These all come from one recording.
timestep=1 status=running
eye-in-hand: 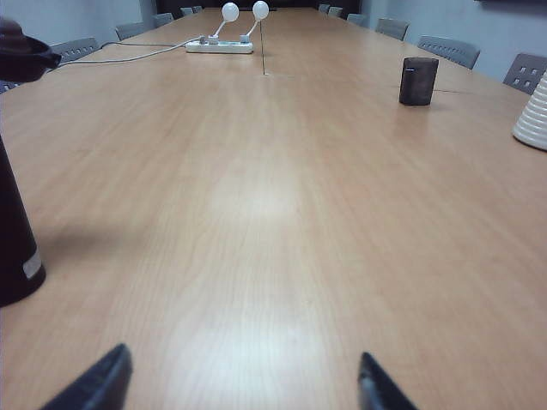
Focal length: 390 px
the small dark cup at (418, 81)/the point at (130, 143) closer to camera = The point at (130, 143).
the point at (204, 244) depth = 39.9 cm.
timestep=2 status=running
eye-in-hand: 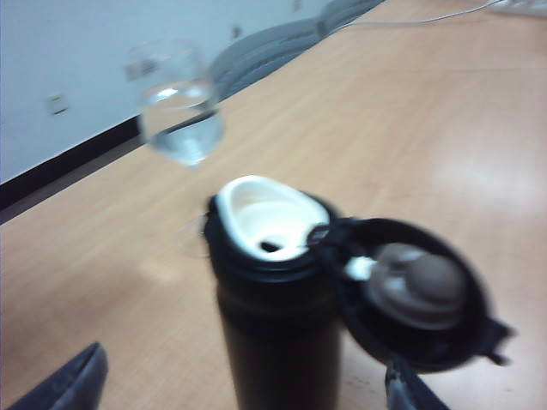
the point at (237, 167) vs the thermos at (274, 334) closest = The thermos at (274, 334).
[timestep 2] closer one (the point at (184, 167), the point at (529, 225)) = The point at (529, 225).
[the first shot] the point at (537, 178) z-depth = 53.2 cm.
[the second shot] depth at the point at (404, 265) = 13.7 cm.
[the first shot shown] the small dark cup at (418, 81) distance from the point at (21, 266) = 81.7 cm.
